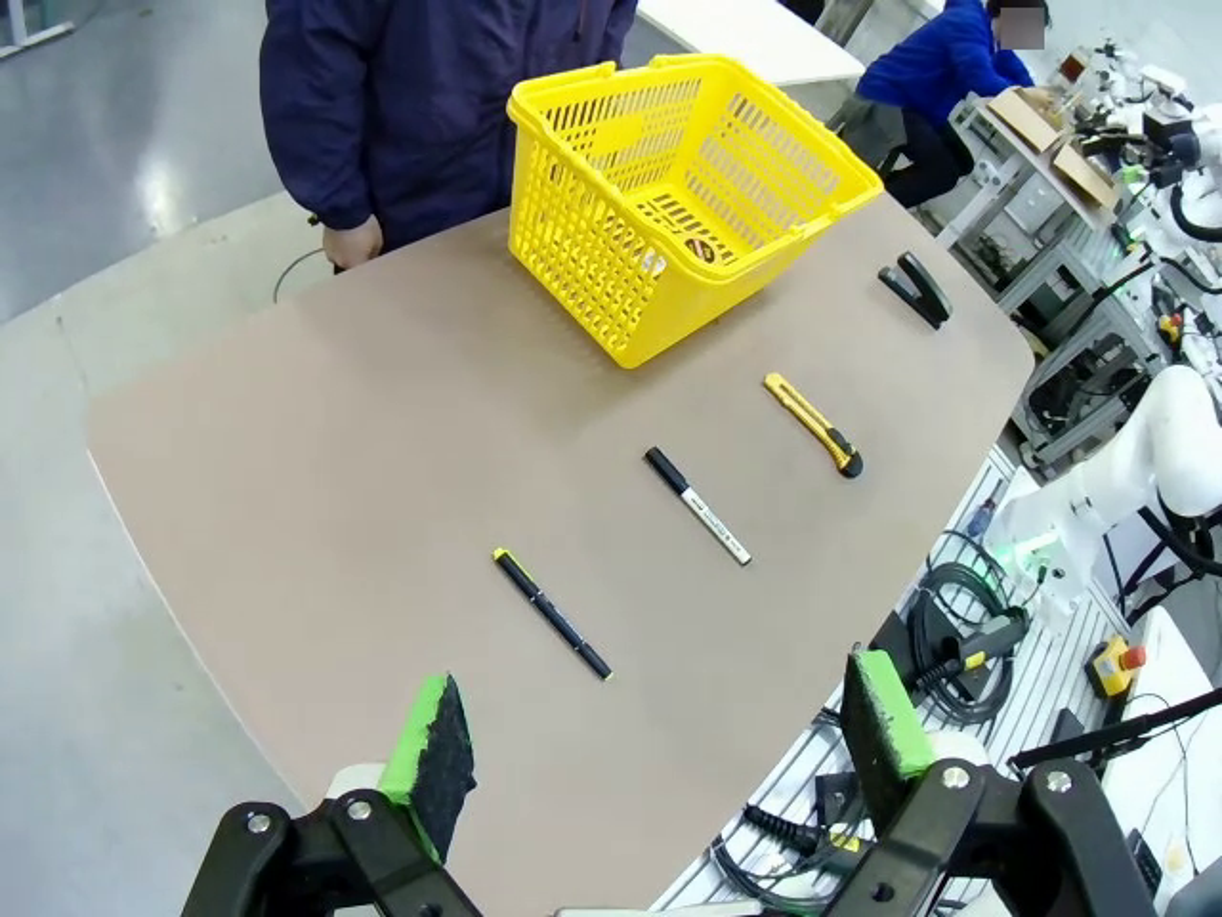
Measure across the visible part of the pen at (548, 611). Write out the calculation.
Actual size ≈ 13.2 cm
Endpoints: (495, 550), (606, 676)
Size in pixels = sqrt((606 - 495)^2 + (676 - 550)^2) = 168 px
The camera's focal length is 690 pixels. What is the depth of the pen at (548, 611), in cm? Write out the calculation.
Distance from the camera = focal length * actual size / size in pixels = 690 * 13.2 / 168 = 54.2 cm
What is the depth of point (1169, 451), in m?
0.67
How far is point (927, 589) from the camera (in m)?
0.86
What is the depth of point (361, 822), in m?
0.09
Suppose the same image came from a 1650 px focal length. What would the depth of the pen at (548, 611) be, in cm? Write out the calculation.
Distance from the camera = focal length * actual size / size in pixels = 1650 * 13.2 / 168 = 129.6 cm
